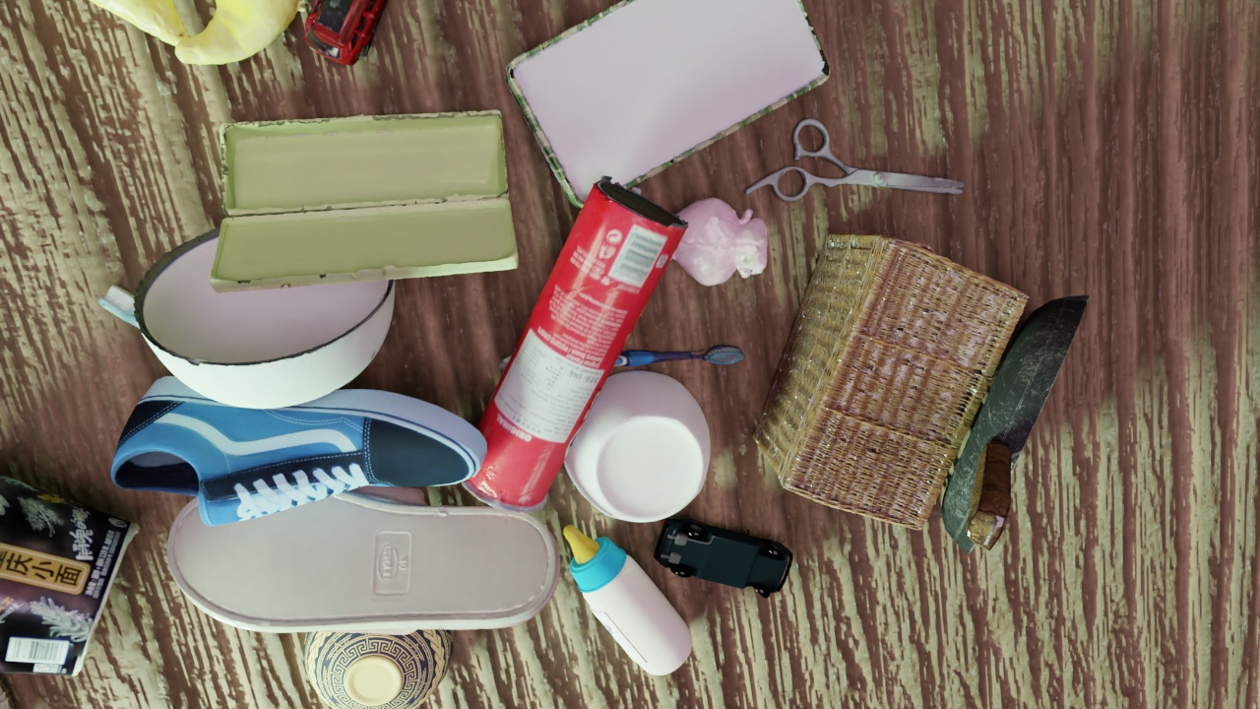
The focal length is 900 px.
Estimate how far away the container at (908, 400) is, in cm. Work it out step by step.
Edge pixels: (935, 252), (822, 505)
True size across the line of sight ~ 20.4 cm
Size in the image = sqrt((935 - 822)**2 + (505 - 252)**2) = 277 px
Distance from the camera = focal length * true size / size in the image = 900 * 20.4 / 277 = 66.3 cm
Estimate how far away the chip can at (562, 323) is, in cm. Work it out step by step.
Edge pixels: (643, 196), (484, 501)
True size across the line of sight ~ 23.8 cm
Size in the image = sqrt((643 - 484)**2 + (501 - 196)**2) = 344 px
Distance from the camera = focal length * true size / size in the image = 900 * 23.8 / 344 = 62.3 cm
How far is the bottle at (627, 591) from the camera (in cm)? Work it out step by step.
Edge pixels: (564, 526), (681, 666)
True size across the line of sight ~ 14.3 cm
Size in the image = sqrt((681 - 564)**2 + (666 - 526)**2) = 182 px
Distance from the camera = focal length * true size / size in the image = 900 * 14.3 / 182 = 70.7 cm
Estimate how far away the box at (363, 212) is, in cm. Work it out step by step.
Edge pixels: (223, 206), (507, 191)
True size across the line of sight ~ 18.6 cm
Size in the image = sqrt((507 - 223)**2 + (206 - 191)**2) = 284 px
Distance from the camera = focal length * true size / size in the image = 900 * 18.6 / 284 = 58.9 cm
